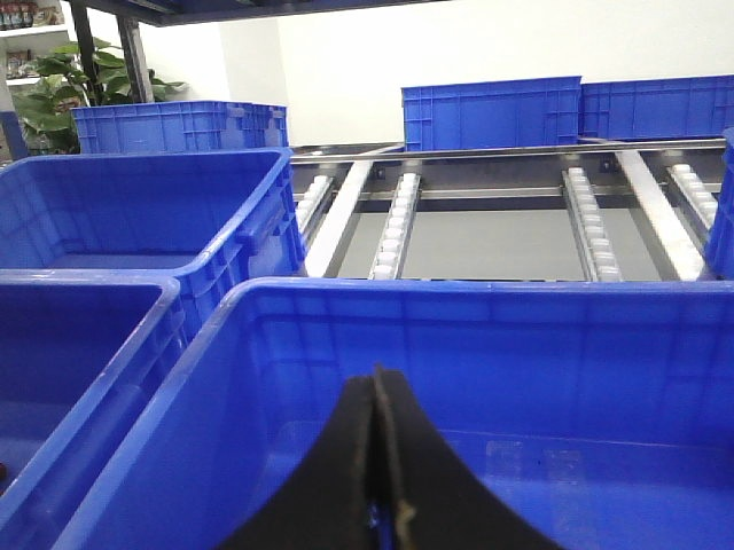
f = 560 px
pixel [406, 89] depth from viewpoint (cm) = 133.8
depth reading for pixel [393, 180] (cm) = 105.6
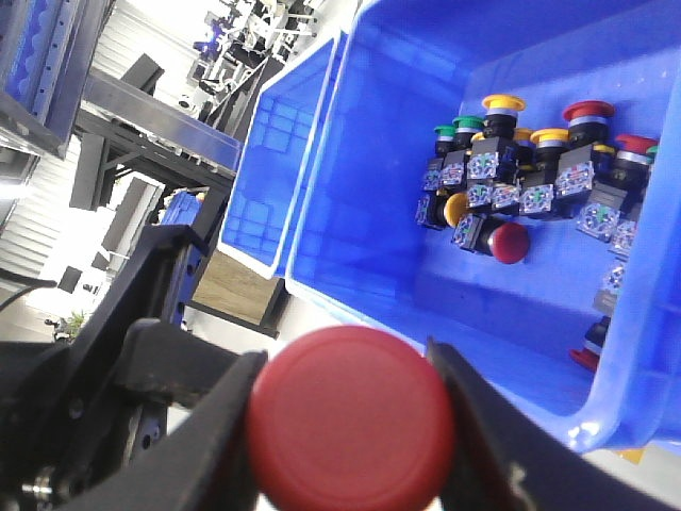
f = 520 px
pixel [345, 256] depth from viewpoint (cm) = 60.9
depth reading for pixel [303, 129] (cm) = 101.3
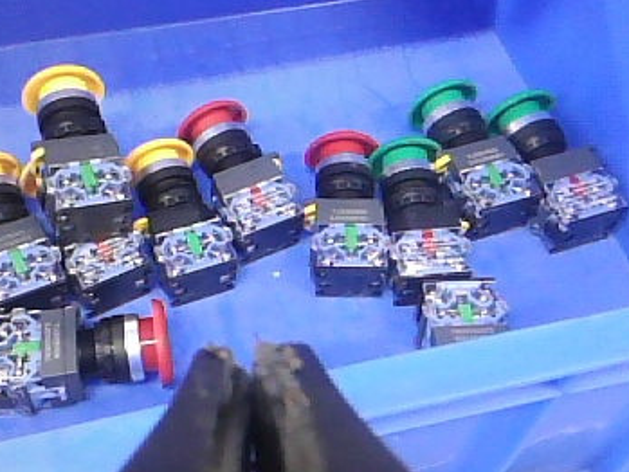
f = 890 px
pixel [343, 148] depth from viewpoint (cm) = 43.4
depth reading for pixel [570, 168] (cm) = 43.8
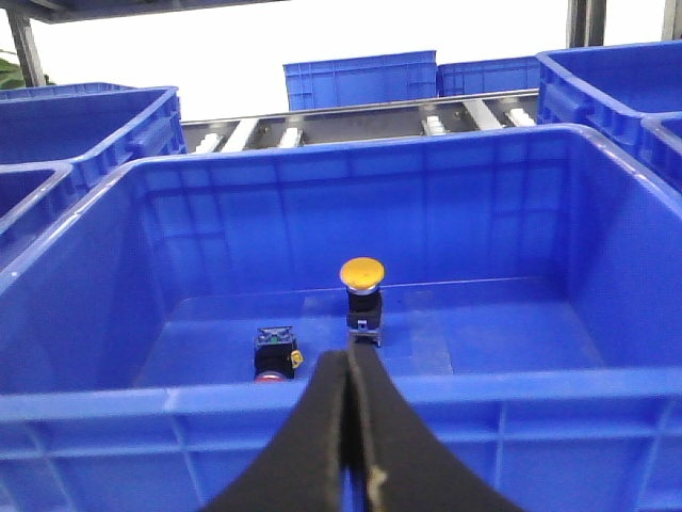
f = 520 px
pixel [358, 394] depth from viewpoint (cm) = 9.2
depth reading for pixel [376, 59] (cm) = 137.3
